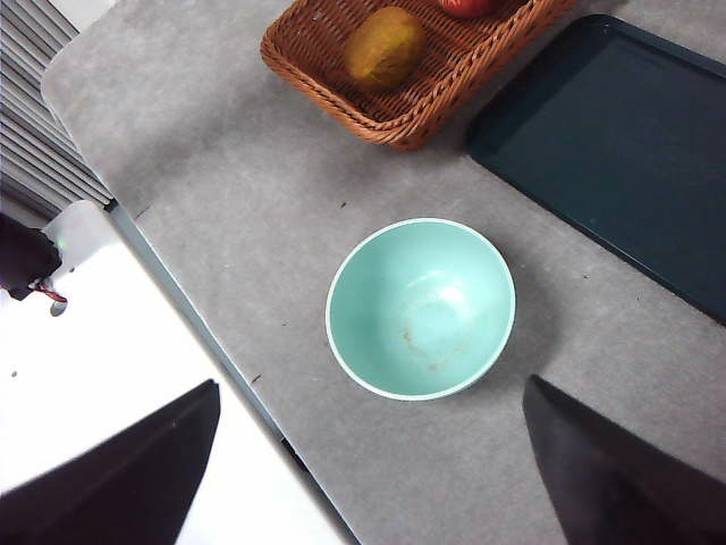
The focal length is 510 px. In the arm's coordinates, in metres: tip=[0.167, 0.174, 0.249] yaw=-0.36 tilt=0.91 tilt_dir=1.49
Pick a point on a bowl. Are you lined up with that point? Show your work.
Bowl: pixel (420, 309)
Going straight down, the gripper lands at: (493, 488)
Gap right in the picture ≈ -0.038 m
Gap up in the picture ≈ 0.118 m
Picture right, in the arm's axes = (cos(yaw), sin(yaw)) = (cos(-0.36), sin(-0.36)) = (0.936, -0.352)
Picture up, in the arm's axes = (-sin(yaw), cos(yaw)) = (0.352, 0.936)
Move = gap right × picture right + gap up × picture up = -0.038 × (0.936, -0.352) + 0.118 × (0.352, 0.936) = (0.006, 0.124) m
Goal = tip + move = (0.167, 0.174) + (0.006, 0.124) = (0.173, 0.298) m
Distance to move = √(0.006² + 0.124²) = 0.124 m
Lined up (within 0.02 m)? 0.124 ≥ 0.02, so no
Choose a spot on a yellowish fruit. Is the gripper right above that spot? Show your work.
Yellowish fruit: pixel (386, 48)
Going straight down, the gripper lands at: (493, 488)
Gap right in the picture ≈ -0.043 m
Gap up in the picture ≈ 0.321 m
Picture right, in the arm's axes = (cos(yaw), sin(yaw)) = (cos(-0.36), sin(-0.36)) = (0.936, -0.352)
Picture up, in the arm's axes = (-sin(yaw), cos(yaw)) = (0.352, 0.936)
Move = gap right × picture right + gap up × picture up = -0.043 × (0.936, -0.352) + 0.321 × (0.352, 0.936) = (0.073, 0.316) m
Goal = tip + move = (0.167, 0.174) + (0.073, 0.316) = (0.240, 0.490) m
Distance to move = √(0.073² + 0.316²) = 0.324 m
Lined up (within 0.02 m)? 0.324 ≥ 0.02, so no
